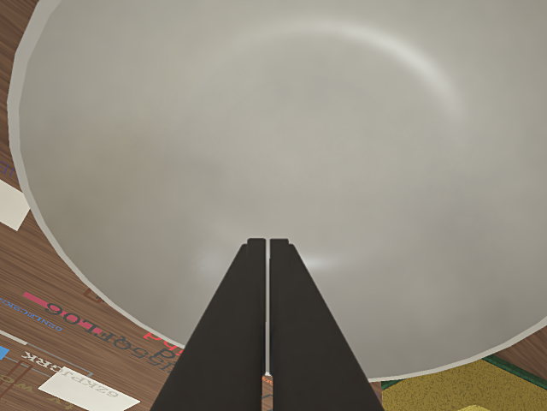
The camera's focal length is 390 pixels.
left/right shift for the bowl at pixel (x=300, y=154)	right: 1.2 cm
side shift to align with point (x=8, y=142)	left: 11.3 cm
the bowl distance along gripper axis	4.8 cm
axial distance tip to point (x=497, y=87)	2.4 cm
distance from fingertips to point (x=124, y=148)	6.9 cm
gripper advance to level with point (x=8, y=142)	7.2 cm
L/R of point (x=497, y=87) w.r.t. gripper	right
